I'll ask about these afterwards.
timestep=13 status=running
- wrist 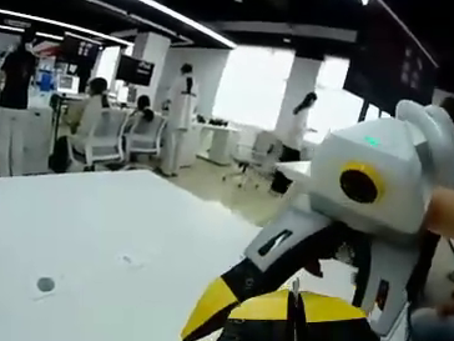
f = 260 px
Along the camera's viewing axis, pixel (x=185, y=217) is 0.86 metres out.
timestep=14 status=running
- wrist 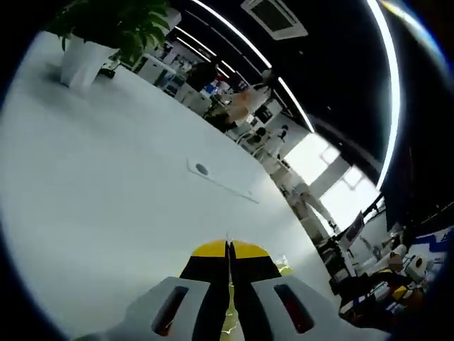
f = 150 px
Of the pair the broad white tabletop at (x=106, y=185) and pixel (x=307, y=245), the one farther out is pixel (x=307, y=245).
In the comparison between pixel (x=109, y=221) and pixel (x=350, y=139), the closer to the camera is pixel (x=109, y=221).
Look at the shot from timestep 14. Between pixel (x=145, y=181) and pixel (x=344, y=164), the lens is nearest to pixel (x=145, y=181).
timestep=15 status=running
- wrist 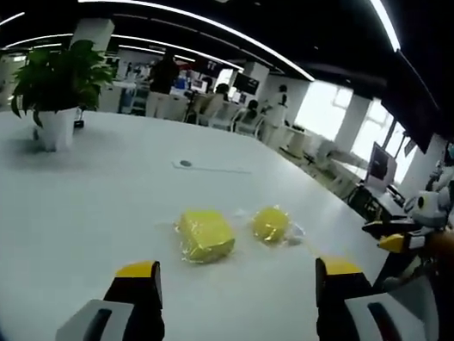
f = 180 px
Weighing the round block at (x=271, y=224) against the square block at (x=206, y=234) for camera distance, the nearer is the square block.
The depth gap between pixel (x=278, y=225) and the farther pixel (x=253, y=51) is 4.64 metres.
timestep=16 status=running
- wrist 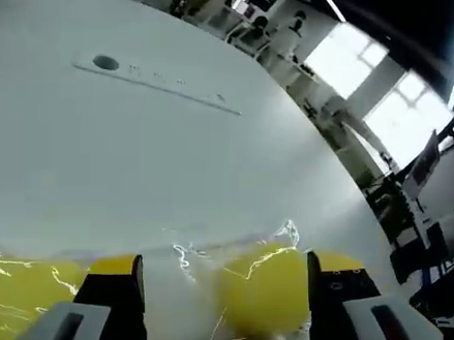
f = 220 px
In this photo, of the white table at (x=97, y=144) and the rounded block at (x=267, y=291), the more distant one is the white table.
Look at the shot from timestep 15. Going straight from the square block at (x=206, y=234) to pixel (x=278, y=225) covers 0.17 metres.
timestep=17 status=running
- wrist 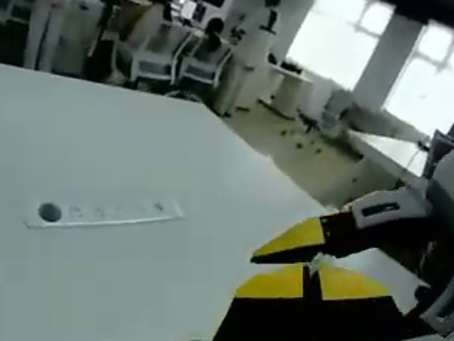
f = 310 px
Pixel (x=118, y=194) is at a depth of 0.56 metres.
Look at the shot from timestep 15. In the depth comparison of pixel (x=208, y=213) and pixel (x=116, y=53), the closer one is pixel (x=208, y=213).
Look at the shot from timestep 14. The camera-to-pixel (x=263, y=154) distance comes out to 3.50 metres.
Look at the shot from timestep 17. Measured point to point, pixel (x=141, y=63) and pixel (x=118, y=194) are 2.17 metres apart.
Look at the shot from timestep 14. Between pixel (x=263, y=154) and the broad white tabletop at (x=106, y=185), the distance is 3.51 metres.
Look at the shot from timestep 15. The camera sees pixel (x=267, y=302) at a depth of 0.23 metres.
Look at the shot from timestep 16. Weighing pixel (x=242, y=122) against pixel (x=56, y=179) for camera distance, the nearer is pixel (x=56, y=179).
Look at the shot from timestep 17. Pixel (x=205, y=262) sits 0.50 metres from the camera.
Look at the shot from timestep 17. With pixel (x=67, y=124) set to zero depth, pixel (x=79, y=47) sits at 1.97 metres.
